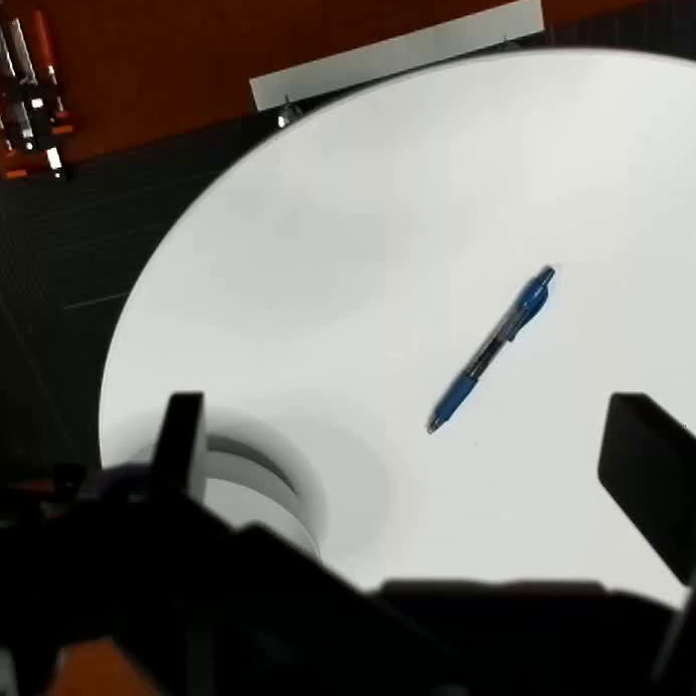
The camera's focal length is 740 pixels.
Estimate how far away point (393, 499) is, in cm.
54.0
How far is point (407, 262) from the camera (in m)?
0.461
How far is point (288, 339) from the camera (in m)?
0.495
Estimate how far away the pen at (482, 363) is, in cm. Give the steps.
True size ≈ 13.3 cm
Edge pixels: (430, 432), (553, 270)
Apparent size = √((553 − 430)² + (432 − 270)²) = 203 px
Distance from the camera = focal length × true size / apparent size = 740 × 13.3 / 203 = 48.5 cm
